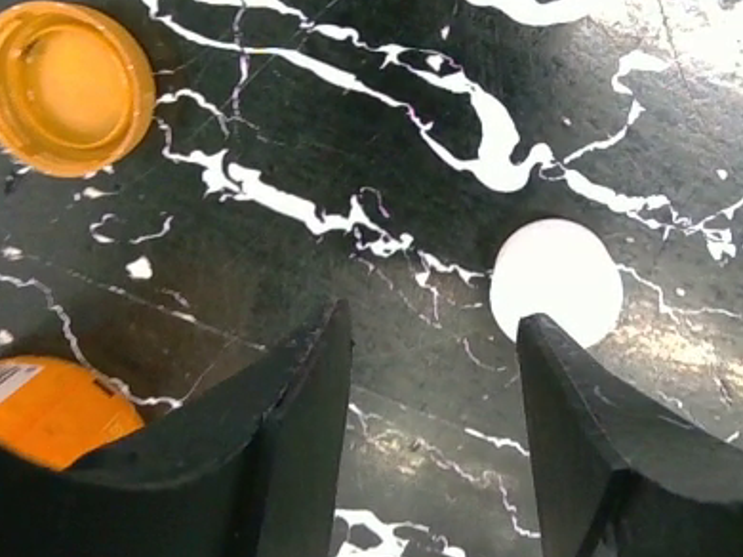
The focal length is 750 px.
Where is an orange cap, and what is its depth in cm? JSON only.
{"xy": [61, 79], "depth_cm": 18.3}
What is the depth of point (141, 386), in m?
0.211
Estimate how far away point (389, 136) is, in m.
0.183
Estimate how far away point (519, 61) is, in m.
0.175
